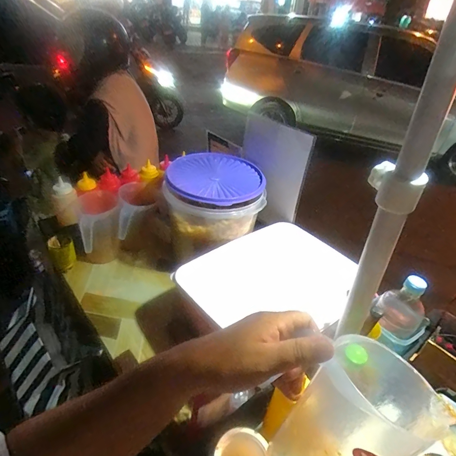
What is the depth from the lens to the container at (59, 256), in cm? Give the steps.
Edge pixels: (62, 235), (62, 272)
Physical size across the line of sight ≈ 9.5 cm
Size in pixels = 272 - 235 = 37 px
Focal length ≈ 320 px
Depth = focal length * physical size / size in pixels = 320 * 9.5 / 37 = 82.2 cm
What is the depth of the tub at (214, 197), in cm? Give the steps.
Edge pixels: (162, 193), (266, 193)
Physical size across the line of sight ≈ 26.7 cm
Size in pixels = 266 - 162 = 104 px
Depth = focal length * physical size / size in pixels = 320 * 26.7 / 104 = 82.2 cm
